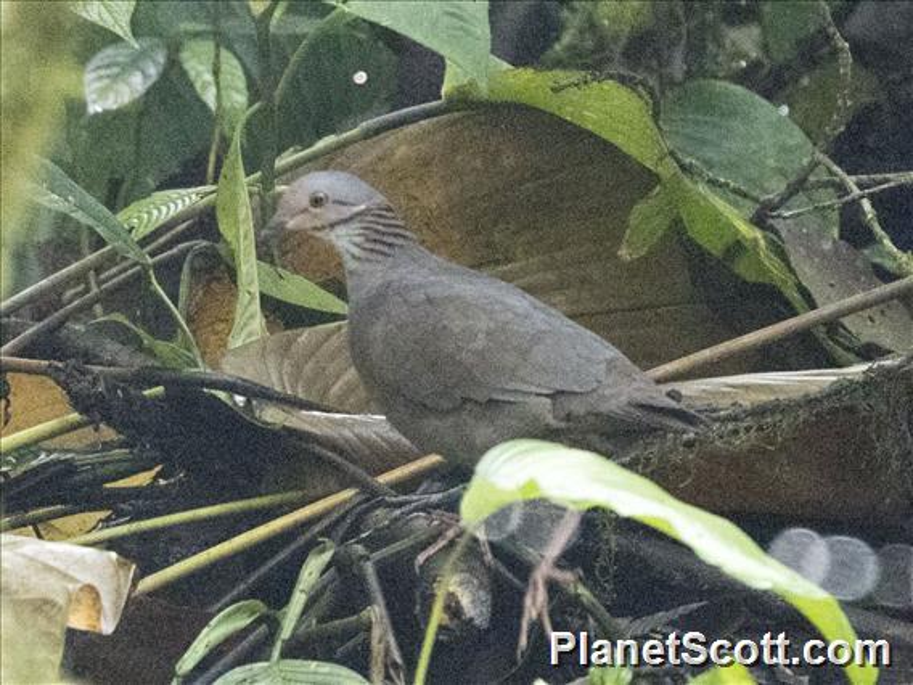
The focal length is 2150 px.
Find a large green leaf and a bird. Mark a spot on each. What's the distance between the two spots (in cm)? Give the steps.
Large green leaf: pixel (240, 243), depth: about 121.0 cm
Bird: pixel (466, 341), depth: about 109.5 cm
Offset across the image: about 13.9 cm
Depth offset = 121.0 - 109.5 = 11.5 cm
Distance = sqrt(offset across the image^2 + depth offset^2) = sqrt(13.9^2 + 11.5^2) = 18.0 cm
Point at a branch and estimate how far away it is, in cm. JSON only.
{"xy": [277, 526], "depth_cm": 112.2}
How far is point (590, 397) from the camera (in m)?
1.067
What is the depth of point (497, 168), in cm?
120.8
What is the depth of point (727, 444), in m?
1.105
